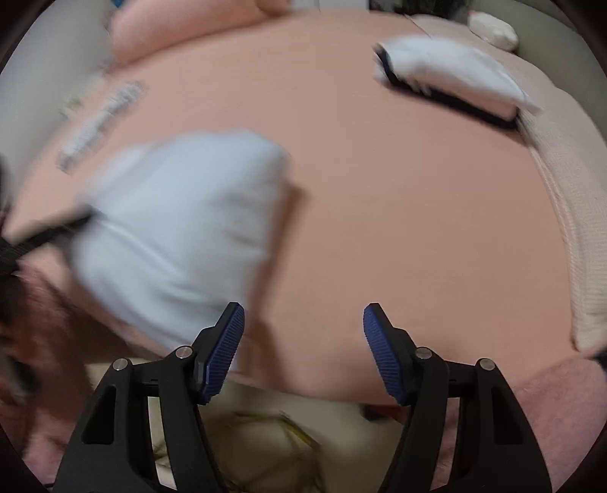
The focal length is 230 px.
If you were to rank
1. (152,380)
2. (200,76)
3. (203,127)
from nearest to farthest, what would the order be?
(152,380)
(203,127)
(200,76)

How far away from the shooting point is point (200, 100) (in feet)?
0.968

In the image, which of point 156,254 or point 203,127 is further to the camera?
point 203,127

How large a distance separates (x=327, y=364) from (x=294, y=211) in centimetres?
11.3

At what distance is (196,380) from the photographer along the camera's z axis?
0.064 m

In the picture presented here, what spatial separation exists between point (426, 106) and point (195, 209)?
295 mm

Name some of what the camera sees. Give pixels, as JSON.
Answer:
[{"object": "light pink blanket", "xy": [565, 189]}]

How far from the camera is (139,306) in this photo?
12.0 centimetres

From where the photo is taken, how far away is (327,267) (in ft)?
0.513

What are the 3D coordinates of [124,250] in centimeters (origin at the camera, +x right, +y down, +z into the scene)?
(-12.1, 0.1, 12.5)

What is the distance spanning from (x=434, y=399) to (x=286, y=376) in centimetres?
9.9

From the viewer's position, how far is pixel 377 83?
0.262 metres

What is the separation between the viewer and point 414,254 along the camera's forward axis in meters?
0.153

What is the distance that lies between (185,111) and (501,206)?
0.429 metres

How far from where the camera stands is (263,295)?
0.153 meters

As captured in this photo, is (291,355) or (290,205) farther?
(290,205)

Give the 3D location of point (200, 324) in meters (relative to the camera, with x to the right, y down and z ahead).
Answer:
(-0.061, 0.045, 0.124)

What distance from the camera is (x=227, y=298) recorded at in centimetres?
13.1
